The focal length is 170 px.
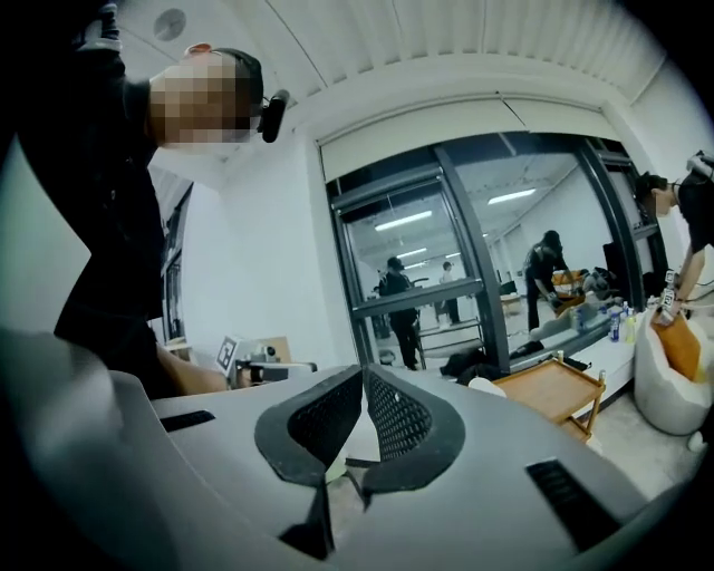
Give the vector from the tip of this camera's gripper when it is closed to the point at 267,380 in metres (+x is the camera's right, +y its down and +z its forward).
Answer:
(-0.138, 0.094, 0.107)

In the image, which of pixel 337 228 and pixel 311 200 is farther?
pixel 337 228

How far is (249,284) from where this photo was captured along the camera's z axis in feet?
3.716

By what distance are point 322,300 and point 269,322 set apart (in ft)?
1.545

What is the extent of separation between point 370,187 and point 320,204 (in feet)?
1.261

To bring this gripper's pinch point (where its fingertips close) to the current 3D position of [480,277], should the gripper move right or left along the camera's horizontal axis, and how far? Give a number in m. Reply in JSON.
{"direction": "right", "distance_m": 0.713}

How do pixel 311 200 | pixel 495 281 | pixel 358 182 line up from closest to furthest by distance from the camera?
1. pixel 495 281
2. pixel 311 200
3. pixel 358 182

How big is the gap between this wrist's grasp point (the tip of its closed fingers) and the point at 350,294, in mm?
1055

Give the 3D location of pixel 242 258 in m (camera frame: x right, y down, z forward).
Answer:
(-0.973, -0.203, 1.182)

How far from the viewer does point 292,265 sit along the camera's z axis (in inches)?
39.19

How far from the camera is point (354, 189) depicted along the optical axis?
1.195 m

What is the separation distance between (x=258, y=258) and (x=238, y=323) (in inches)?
22.67

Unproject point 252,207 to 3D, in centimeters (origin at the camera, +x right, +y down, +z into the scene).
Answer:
(-92.2, -62.7, 118.9)

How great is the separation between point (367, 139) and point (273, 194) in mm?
866

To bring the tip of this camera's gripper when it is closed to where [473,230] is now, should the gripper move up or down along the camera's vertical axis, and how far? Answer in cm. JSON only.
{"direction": "up", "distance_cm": 37.7}

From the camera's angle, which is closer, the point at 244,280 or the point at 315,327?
the point at 315,327

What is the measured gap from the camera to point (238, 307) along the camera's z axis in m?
1.175

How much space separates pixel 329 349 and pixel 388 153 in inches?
54.77

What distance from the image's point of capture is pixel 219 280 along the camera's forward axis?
130.1 centimetres

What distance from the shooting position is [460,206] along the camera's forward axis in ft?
3.064

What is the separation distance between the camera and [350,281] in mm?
1170

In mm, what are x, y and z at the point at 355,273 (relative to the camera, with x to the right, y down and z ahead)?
(-61, -70, 1239)

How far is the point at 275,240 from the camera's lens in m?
1.064

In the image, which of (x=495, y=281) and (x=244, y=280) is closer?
(x=495, y=281)

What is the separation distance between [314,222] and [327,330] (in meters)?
0.652

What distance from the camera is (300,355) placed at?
952mm

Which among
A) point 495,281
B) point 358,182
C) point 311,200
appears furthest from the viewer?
point 358,182
